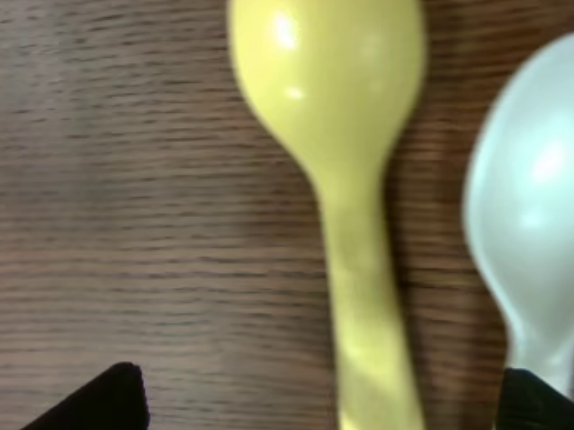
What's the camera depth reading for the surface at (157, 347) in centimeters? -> I'd say 13.3cm.
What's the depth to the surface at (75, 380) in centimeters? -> The camera is 14.2cm from the surface at (75, 380).
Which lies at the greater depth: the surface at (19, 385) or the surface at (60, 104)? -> Looks like the surface at (19, 385).
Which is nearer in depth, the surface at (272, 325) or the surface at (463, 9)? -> The closer one is the surface at (463, 9).
